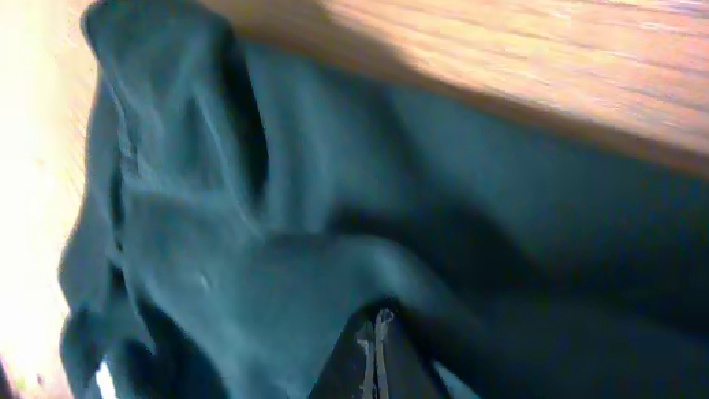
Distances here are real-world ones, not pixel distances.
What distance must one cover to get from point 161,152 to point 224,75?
0.143ft

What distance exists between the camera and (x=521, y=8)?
0.370 ft

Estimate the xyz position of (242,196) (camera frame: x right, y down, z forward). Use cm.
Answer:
(-3.9, -0.1, 15.5)

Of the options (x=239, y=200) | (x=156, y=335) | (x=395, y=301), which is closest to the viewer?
(x=395, y=301)

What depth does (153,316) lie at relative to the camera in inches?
7.57

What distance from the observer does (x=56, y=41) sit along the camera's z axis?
1.091 feet

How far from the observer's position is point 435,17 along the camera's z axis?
0.129 m

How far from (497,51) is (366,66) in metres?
0.045

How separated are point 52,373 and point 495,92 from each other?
1.199 ft

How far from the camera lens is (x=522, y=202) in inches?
4.26

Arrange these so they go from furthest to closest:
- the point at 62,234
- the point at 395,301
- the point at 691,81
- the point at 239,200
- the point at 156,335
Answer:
the point at 62,234 → the point at 156,335 → the point at 239,200 → the point at 395,301 → the point at 691,81

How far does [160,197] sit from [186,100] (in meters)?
0.049

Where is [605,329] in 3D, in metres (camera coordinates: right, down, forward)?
(0.055, 0.028, 0.095)

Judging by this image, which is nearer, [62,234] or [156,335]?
[156,335]

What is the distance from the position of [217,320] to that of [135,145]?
0.280ft

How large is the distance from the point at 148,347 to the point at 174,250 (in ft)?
0.140

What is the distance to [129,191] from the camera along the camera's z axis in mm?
208

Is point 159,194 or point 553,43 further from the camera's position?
point 159,194

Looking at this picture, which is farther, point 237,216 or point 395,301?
point 237,216

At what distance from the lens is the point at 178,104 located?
0.166 metres

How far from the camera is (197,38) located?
16.1 centimetres

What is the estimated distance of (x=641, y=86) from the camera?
0.096 m

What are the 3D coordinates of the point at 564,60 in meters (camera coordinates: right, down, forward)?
(0.052, -0.034, 0.106)
